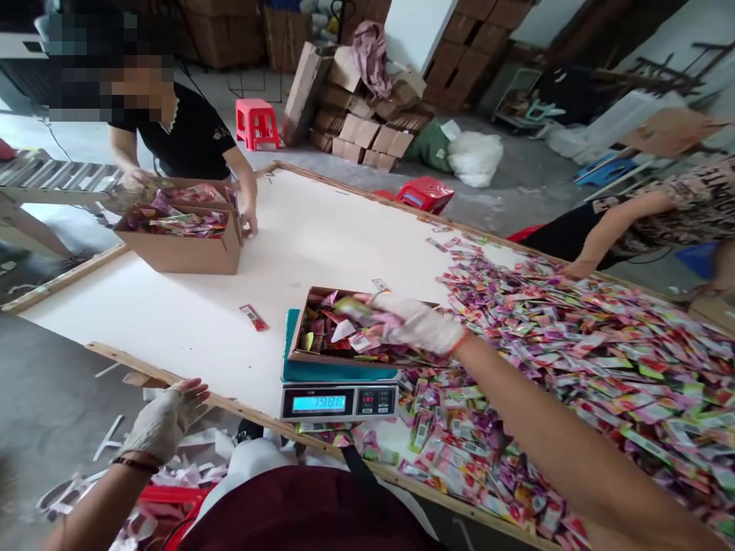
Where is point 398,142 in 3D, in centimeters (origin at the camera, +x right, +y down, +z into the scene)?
(26.8, -162.3, 228.8)

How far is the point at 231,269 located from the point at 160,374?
0.394m

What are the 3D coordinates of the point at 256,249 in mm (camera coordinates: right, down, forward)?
(-398, -122, 807)

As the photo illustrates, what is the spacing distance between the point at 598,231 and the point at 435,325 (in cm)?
106.1

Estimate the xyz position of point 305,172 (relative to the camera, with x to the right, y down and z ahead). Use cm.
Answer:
(-31.3, -69.2, 118.4)

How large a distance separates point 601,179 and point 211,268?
4.862 m

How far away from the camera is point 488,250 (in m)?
1.211

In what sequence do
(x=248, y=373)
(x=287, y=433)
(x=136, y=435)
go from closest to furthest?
1. (x=136, y=435)
2. (x=287, y=433)
3. (x=248, y=373)

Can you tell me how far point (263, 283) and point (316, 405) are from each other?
0.468 metres

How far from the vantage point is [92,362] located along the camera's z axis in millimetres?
937

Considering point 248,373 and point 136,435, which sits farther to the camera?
point 248,373

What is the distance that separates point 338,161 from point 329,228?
1.900 meters

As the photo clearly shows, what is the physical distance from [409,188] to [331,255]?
1144mm

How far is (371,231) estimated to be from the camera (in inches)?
42.71

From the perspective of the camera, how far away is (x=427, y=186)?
1736 millimetres

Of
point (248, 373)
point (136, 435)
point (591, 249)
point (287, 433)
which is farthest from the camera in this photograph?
point (591, 249)

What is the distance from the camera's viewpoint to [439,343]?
311 millimetres

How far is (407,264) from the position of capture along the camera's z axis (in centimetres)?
101.5

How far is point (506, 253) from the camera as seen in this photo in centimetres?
124.5

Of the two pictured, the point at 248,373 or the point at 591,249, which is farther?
the point at 591,249

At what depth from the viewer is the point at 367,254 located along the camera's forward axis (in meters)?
0.996

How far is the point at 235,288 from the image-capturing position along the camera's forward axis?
695 millimetres
